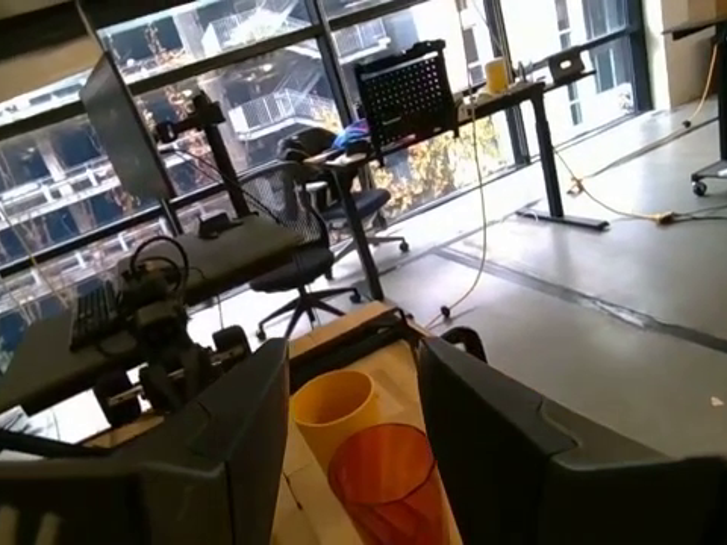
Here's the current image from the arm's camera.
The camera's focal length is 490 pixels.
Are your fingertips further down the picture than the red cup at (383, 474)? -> No
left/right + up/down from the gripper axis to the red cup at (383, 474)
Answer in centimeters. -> Right 5.0 centimeters, down 25.6 centimeters
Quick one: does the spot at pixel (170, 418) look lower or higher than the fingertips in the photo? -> Lower
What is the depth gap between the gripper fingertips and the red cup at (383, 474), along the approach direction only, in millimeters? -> 240 millimeters
